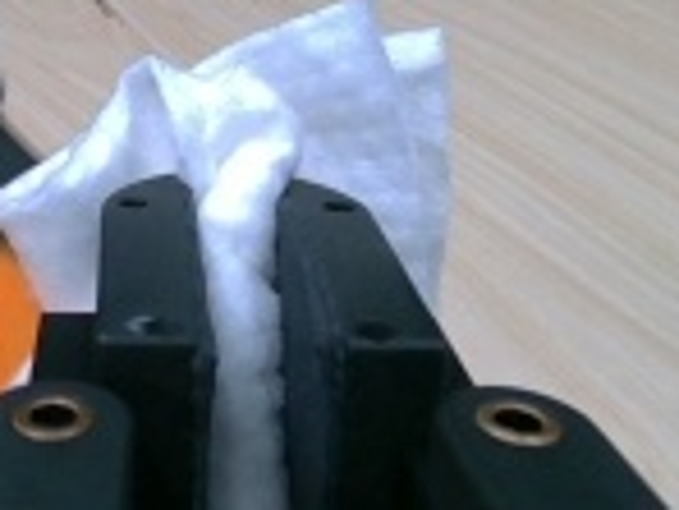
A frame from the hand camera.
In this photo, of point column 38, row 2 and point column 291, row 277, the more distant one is point column 38, row 2.
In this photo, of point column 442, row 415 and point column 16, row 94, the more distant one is point column 16, row 94.
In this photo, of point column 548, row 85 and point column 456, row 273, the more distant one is point column 548, row 85.
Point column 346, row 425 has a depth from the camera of 3 inches.
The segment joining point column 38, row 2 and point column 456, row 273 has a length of 9 inches.
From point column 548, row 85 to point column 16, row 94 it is 8 inches.
